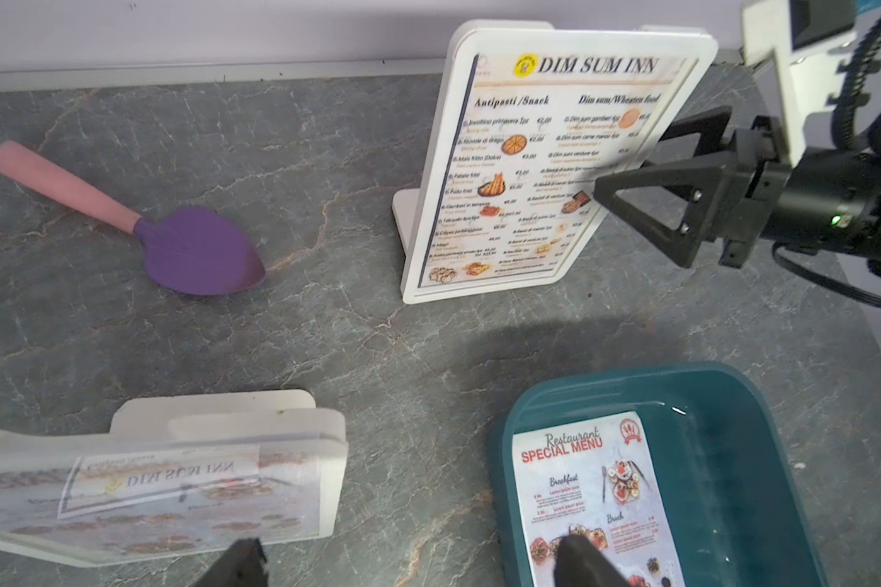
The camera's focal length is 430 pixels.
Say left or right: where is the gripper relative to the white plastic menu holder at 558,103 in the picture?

left

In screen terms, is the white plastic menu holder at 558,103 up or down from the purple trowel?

up

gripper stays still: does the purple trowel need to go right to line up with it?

yes

